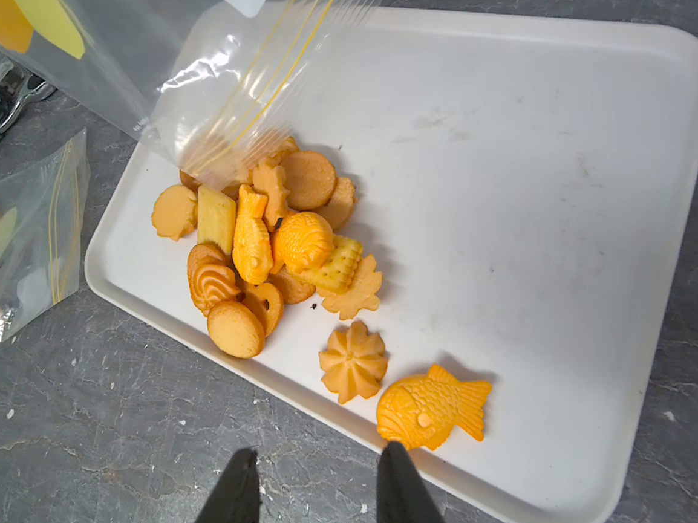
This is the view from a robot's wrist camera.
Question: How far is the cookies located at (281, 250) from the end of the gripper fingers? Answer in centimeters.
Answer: That's about 18 centimeters.

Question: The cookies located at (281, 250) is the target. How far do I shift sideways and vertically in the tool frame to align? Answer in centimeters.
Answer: Go 2 centimeters left and 3 centimeters down.

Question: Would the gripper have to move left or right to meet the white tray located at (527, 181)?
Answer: From what I can see, right.

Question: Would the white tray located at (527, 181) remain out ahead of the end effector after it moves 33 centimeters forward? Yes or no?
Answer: no

